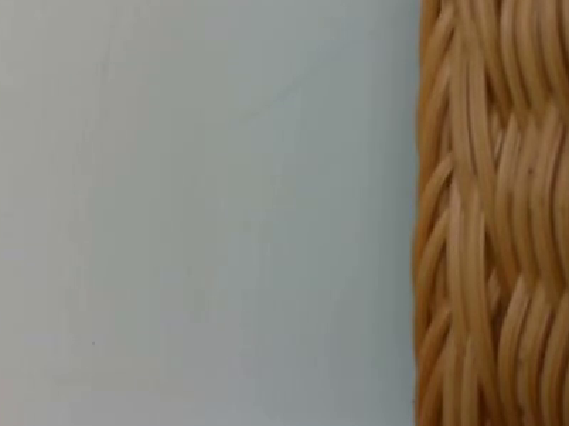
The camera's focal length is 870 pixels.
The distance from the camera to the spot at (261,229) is 11 inches.
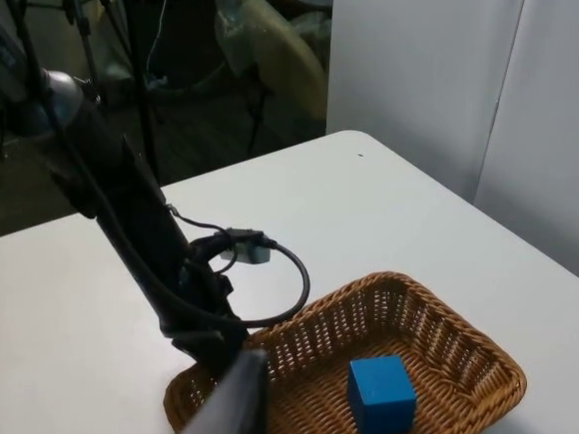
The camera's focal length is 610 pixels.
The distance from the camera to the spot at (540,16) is 30 inches.
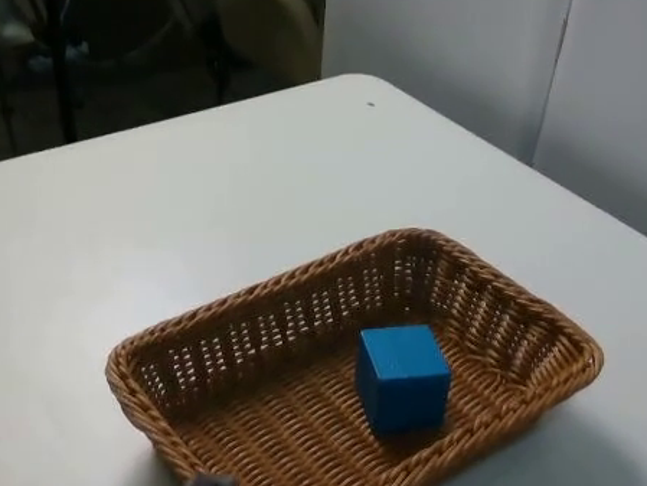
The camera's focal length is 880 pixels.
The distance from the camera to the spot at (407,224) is 33 inches.
